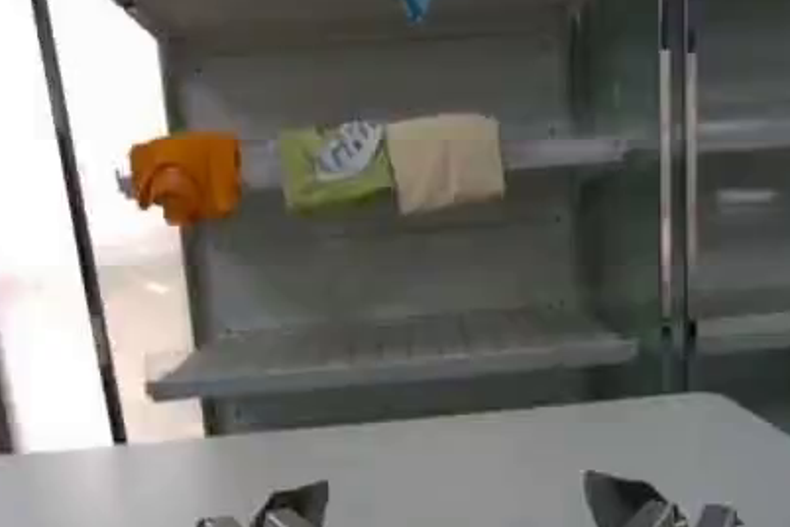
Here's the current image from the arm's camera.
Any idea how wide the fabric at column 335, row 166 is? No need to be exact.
Around 0.18 metres.
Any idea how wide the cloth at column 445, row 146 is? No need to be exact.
Around 0.19 metres.
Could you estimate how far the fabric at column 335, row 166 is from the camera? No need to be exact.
Around 1.12 metres.
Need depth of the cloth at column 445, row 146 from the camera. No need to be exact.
Around 1.12 metres.
